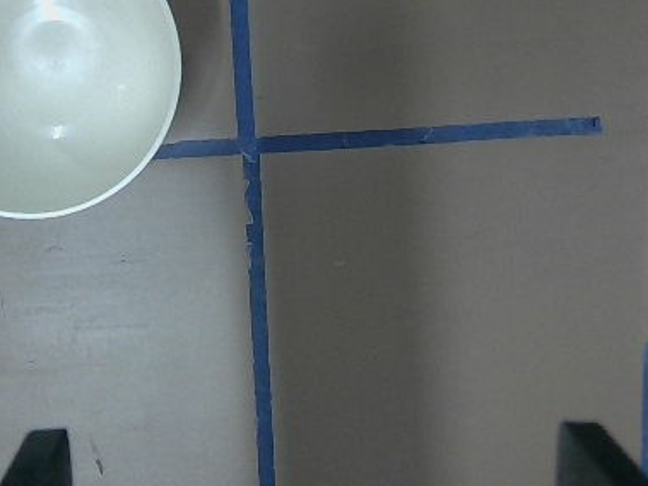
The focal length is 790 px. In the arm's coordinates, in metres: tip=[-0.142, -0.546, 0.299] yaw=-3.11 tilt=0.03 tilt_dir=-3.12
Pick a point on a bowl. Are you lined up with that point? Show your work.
Bowl: at (24, 59)
Spot straight below the gripper: (255, 195)
Gap right in the picture ~ -0.129 m
Gap up in the picture ~ 0.082 m
Picture right, in the arm's axes = (cos(yaw), sin(yaw)) = (cos(-3.11), sin(-3.11)) = (-1.000, -0.032)
Picture up, in the arm's axes = (-sin(yaw), cos(yaw)) = (0.032, -1.000)
Move = gap right * picture right + gap up * picture up = -0.129 * (-1.000, -0.032) + 0.082 * (0.032, -1.000) = (0.132, -0.078) m
New position = tip + move = (-0.142, -0.546) + (0.132, -0.078) = (-0.010, -0.624) m
Distance to move = sqrt(0.132**2 + (-0.078)**2) = 0.153 m
Lined up (within 0.02 m)? 0.153 >= 0.02, so no
